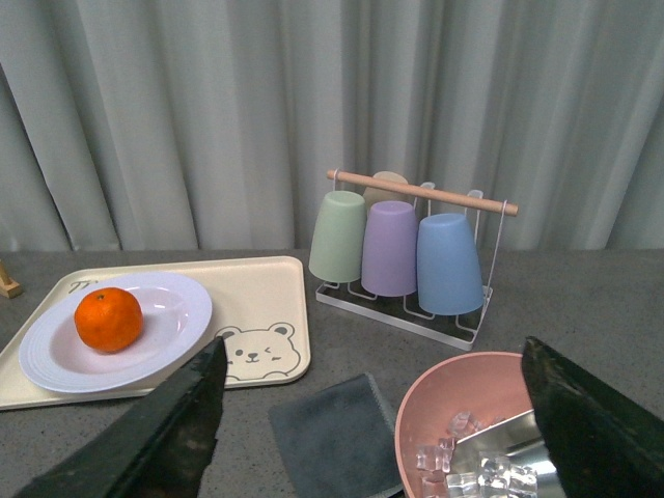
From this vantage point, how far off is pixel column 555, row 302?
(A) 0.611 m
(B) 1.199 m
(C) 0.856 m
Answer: A
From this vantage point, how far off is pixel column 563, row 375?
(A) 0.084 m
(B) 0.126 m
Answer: A
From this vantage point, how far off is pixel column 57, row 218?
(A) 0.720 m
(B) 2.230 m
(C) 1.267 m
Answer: A
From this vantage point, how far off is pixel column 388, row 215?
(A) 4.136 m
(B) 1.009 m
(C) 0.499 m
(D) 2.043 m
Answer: C
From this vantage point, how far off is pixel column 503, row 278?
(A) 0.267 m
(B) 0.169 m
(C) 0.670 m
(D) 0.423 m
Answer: C
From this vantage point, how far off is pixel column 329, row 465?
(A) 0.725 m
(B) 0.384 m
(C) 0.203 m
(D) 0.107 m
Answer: B
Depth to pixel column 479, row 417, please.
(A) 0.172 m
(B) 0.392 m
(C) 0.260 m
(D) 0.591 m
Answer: B
